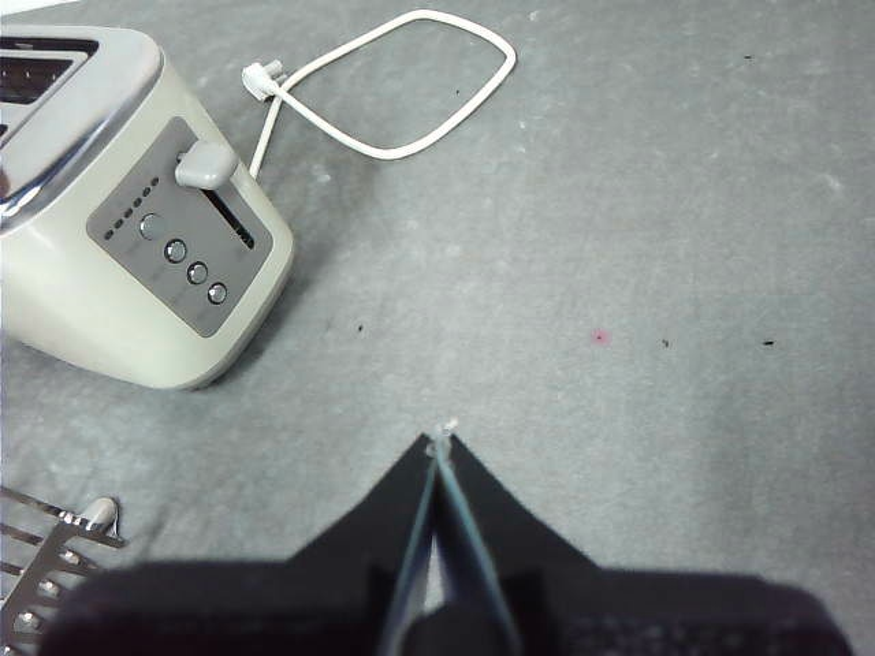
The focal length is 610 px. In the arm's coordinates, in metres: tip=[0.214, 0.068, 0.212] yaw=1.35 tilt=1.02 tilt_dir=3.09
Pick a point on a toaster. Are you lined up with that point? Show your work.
Toaster: at (146, 252)
Going straight down, the gripper lands at: (556, 625)
Error right in the picture ≈ -0.188 m
Error up in the picture ≈ 0.168 m
Picture right, in the arm's axes = (cos(yaw), sin(yaw)) = (cos(1.35), sin(1.35)) = (0.219, 0.976)
Picture up, in the arm's axes = (-sin(yaw), cos(yaw)) = (-0.976, 0.219)
Move = error right · picture right + error up · picture up = -0.188 · (0.219, 0.976) + 0.168 · (-0.976, 0.219) = (-0.205, -0.147) m
Goal = tip + move = (0.214, 0.068) + (-0.205, -0.147) = (0.009, -0.079) m
Length of the move = √((-0.205)² + (-0.147)²) = 0.252 m
Lined up (within 0.02 m)? 0.252 ≥ 0.02, so no
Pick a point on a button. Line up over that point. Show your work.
Button: at (198, 269)
Going straight down, the gripper lands at: (556, 625)
Error right in the picture ≈ -0.181 m
Error up in the picture ≈ 0.182 m
Picture right, in the arm's axes = (cos(yaw), sin(yaw)) = (cos(1.35), sin(1.35)) = (0.219, 0.976)
Picture up, in the arm's axes = (-sin(yaw), cos(yaw)) = (-0.976, 0.219)
Move = error right · picture right + error up · picture up = -0.181 · (0.219, 0.976) + 0.182 · (-0.976, 0.219) = (-0.217, -0.137) m
Goal = tip + move = (0.214, 0.068) + (-0.217, -0.137) = (-0.003, -0.069) m
Length of the move = √((-0.217)² + (-0.137)²) = 0.257 m
Lined up to begin with (within 0.02 m)? 0.257 ≥ 0.02, so no
